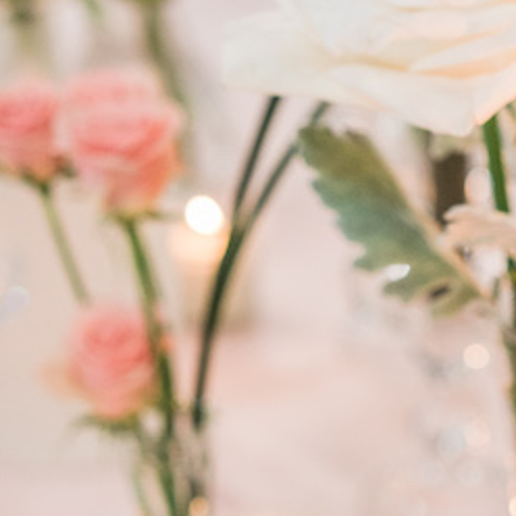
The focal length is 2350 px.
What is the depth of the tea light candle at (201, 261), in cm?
136.0
